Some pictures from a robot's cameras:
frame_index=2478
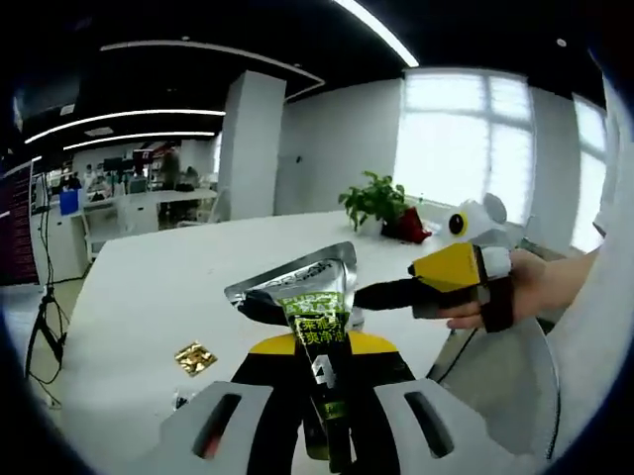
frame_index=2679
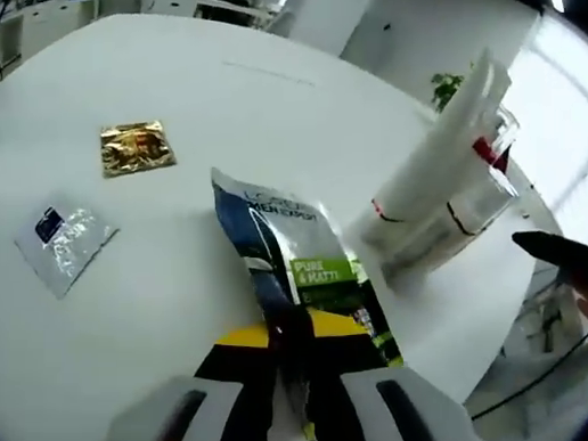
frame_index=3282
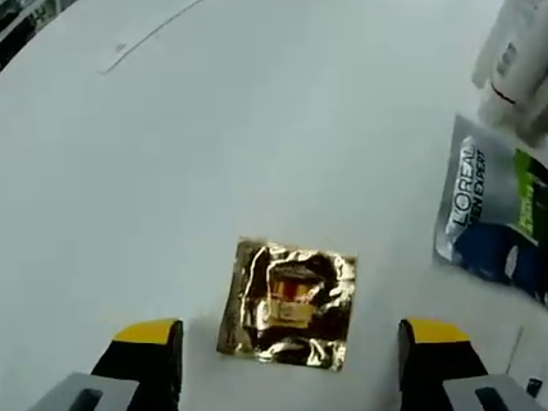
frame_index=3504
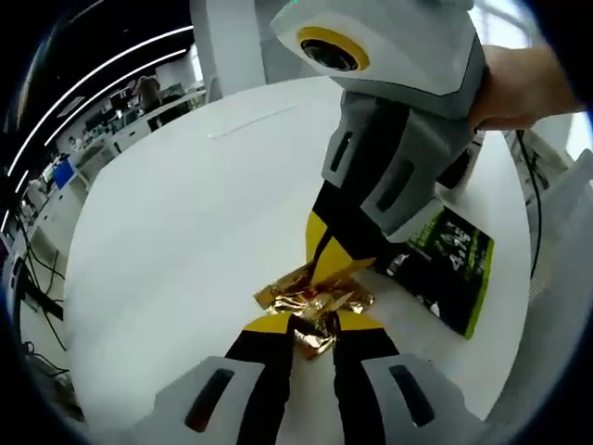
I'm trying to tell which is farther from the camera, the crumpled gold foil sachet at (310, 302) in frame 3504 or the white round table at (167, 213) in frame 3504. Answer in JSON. {"answer": "white round table"}
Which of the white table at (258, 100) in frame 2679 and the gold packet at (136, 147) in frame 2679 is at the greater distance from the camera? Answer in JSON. {"answer": "white table"}
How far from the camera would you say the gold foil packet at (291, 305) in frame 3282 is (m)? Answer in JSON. {"answer_m": 0.13}
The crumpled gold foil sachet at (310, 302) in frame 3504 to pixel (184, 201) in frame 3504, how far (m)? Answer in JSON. {"answer_m": 0.21}
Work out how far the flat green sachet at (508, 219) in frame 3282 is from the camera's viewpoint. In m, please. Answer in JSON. {"answer_m": 0.13}
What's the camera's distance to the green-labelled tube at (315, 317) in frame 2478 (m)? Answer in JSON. {"answer_m": 0.11}
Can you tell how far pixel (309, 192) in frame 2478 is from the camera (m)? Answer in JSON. {"answer_m": 3.50}
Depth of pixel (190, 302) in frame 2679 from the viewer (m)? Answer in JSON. {"answer_m": 0.12}
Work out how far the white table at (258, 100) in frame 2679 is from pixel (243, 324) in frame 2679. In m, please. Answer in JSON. {"answer_m": 0.29}
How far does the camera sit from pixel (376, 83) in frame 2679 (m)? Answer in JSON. {"answer_m": 0.87}
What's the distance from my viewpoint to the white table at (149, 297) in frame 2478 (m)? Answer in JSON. {"answer_m": 0.40}
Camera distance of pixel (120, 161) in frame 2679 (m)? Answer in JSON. {"answer_m": 0.16}
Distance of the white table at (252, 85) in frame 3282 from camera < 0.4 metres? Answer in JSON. {"answer": true}
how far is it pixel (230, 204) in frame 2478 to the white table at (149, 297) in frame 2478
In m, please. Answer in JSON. {"answer_m": 2.59}
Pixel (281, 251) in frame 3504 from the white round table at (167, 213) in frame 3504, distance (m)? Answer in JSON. {"answer_m": 0.17}
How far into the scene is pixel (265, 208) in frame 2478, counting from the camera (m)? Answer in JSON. {"answer_m": 3.22}
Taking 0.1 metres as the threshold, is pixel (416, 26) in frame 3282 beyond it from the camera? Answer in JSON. {"answer": true}
